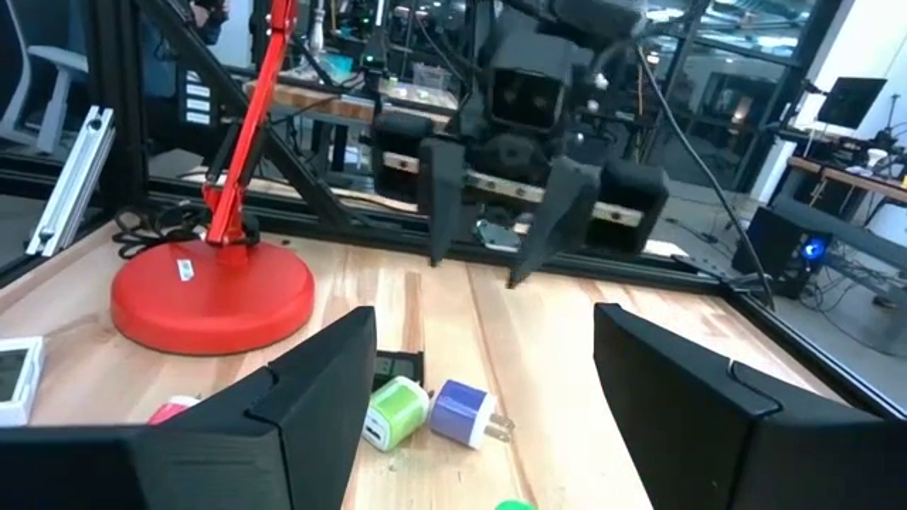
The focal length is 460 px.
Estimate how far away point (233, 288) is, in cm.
35.5
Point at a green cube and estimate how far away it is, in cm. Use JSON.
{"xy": [394, 412], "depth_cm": 27.3}
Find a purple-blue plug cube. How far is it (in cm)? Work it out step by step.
Position in the image: (461, 408)
Endpoints: (435, 402), (510, 432)
Span in pixels = sqrt((510 - 435)^2 + (432 - 402)^2) = 81 px
Actual span ≈ 5.4 cm
Distance from the camera = focal length * actual span / span in pixels = 460 * 5.4 / 81 = 30.7 cm
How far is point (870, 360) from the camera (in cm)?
242.7
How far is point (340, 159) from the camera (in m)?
2.819
